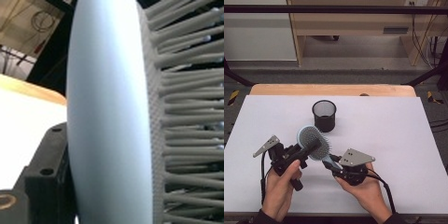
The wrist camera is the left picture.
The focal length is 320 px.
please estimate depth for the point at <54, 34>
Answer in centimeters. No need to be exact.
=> 150
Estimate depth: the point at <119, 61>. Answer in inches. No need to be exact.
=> 3
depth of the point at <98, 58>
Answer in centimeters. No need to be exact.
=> 7
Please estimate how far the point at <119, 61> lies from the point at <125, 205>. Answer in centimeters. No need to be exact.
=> 3
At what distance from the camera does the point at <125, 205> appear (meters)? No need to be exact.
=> 0.07
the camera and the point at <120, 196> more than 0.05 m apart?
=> Yes
